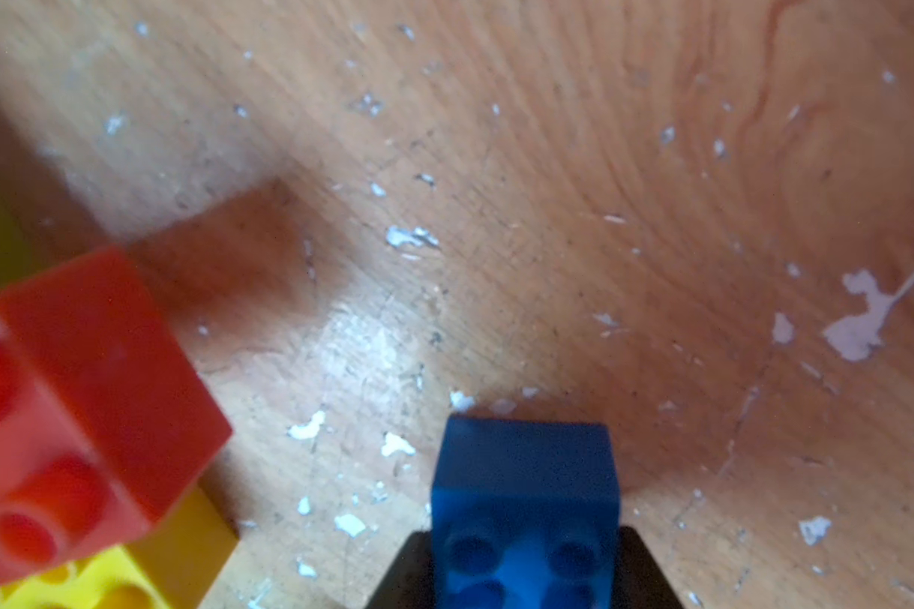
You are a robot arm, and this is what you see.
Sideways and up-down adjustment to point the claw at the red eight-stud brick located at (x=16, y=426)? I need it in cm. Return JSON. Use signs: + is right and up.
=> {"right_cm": -5.9, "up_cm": 4.7}
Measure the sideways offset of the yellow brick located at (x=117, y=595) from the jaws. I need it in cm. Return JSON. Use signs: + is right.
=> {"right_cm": -7.5}
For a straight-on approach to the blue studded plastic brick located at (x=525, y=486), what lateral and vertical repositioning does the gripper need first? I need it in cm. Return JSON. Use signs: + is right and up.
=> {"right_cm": 0.0, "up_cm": 2.0}
